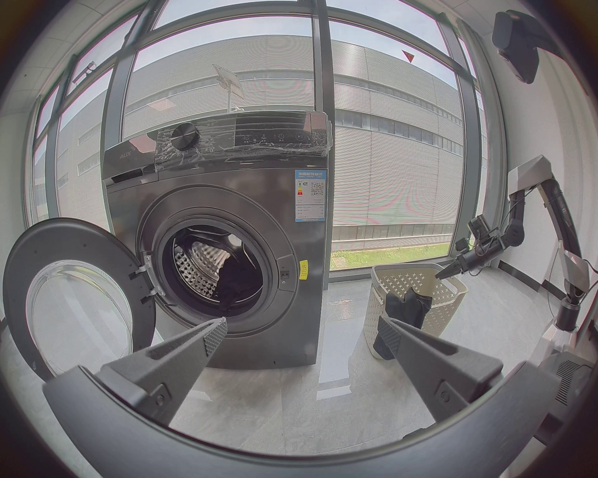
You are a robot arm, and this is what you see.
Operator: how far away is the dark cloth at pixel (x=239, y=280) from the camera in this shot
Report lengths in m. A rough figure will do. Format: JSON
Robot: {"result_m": 0.59}
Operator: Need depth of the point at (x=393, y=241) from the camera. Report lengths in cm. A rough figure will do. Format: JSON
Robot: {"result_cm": 117}
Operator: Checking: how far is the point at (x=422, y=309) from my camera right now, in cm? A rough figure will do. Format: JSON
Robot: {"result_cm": 41}
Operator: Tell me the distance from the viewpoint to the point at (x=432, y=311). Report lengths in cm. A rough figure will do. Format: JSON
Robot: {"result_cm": 43}
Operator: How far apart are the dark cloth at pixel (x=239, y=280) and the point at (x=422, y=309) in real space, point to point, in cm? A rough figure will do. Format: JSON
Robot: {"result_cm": 65}
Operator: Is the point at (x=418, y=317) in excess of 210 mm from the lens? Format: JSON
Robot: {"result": true}
